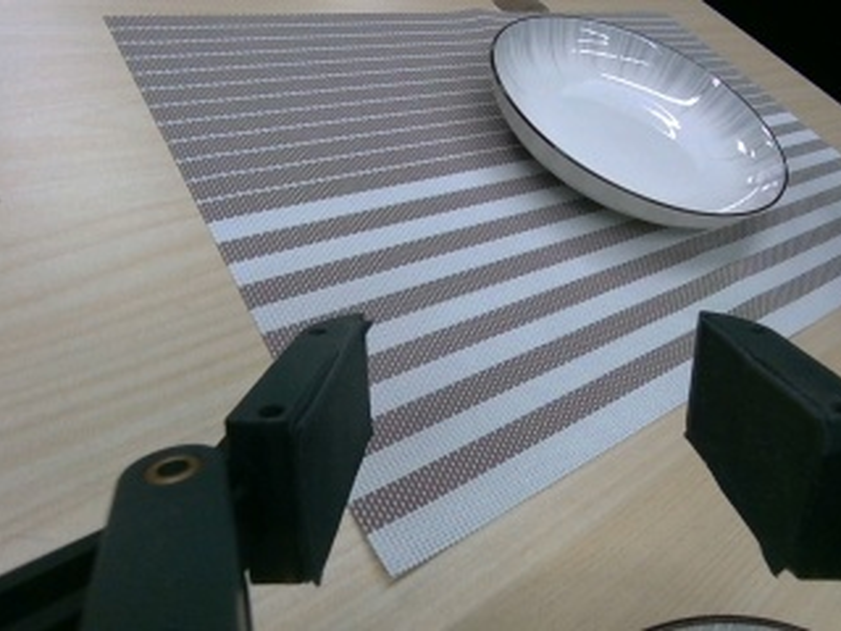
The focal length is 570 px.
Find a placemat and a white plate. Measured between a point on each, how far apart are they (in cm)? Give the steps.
Placemat: pixel (382, 206), depth ≈ 25.7 cm
White plate: pixel (626, 119), depth ≈ 36.6 cm
Gap in the image plane ≈ 15.7 cm
Depth gap = 36.6 − 25.7 = 10.9 cm
Distance = √(gap in the image plane² + depth gap²) = √(15.7² + 10.9²) = 19.1 cm
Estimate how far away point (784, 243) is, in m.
0.340
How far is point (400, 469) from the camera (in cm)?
18.6
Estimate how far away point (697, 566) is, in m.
0.197
